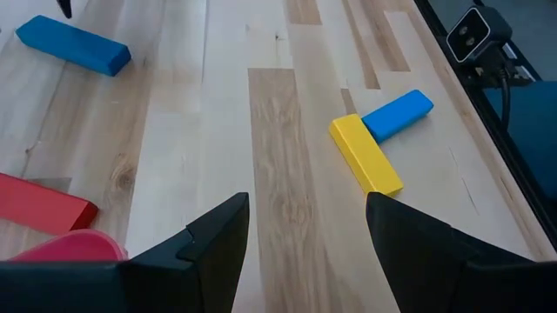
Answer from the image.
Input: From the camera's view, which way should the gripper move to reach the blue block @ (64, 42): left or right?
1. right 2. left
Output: 2
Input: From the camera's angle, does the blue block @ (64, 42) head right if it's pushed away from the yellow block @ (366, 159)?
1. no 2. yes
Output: 1
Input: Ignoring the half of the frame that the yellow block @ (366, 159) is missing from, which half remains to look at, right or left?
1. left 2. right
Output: 2
